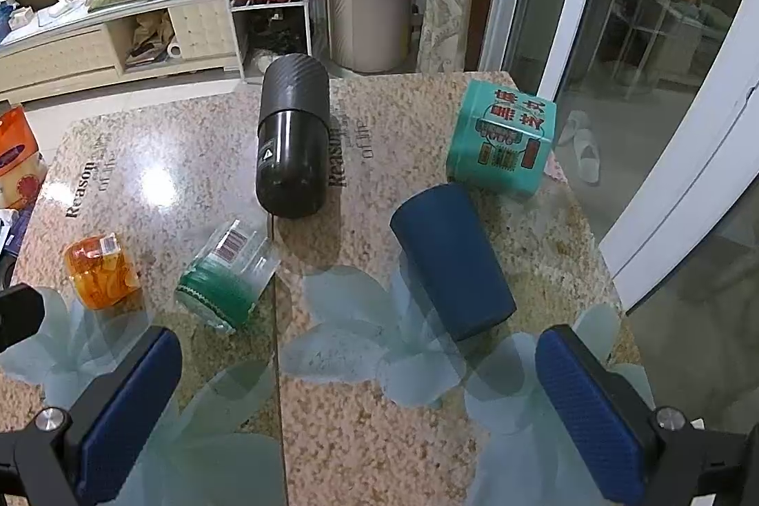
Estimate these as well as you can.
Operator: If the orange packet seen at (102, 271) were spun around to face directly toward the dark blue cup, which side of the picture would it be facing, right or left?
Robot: right
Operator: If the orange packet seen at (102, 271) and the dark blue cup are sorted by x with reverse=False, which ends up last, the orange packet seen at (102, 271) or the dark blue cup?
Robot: the dark blue cup
